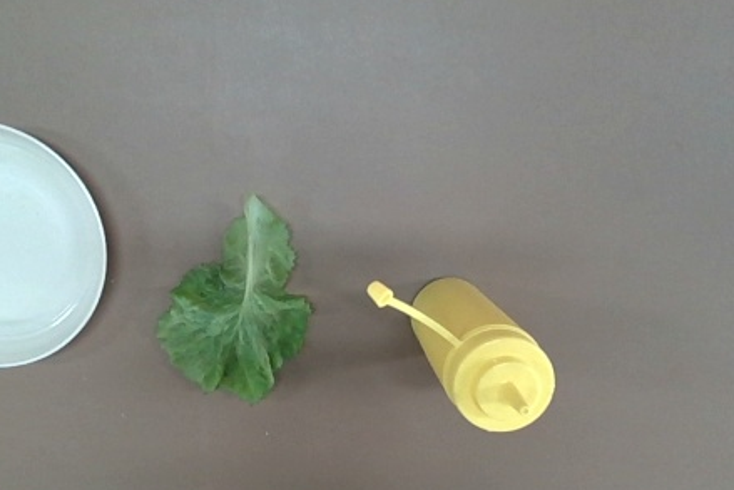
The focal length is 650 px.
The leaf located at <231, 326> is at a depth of 53.2 centimeters.
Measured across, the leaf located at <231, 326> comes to 13.8 centimeters.
